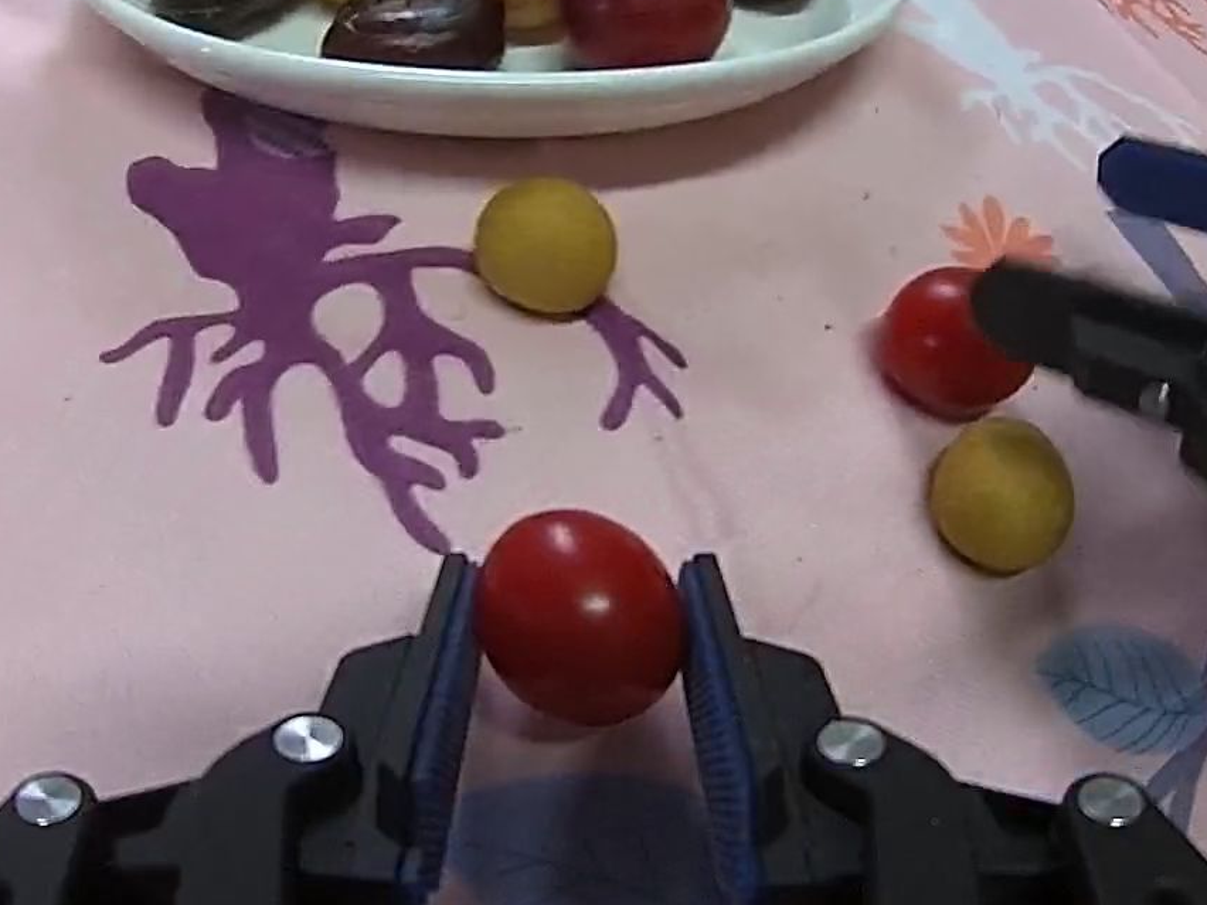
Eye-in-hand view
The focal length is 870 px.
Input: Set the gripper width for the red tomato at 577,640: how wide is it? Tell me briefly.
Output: Something like 27 millimeters.
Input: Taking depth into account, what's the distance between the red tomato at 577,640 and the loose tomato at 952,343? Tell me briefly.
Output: It's about 95 millimeters.
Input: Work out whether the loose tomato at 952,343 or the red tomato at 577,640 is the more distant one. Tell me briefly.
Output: The loose tomato is more distant.
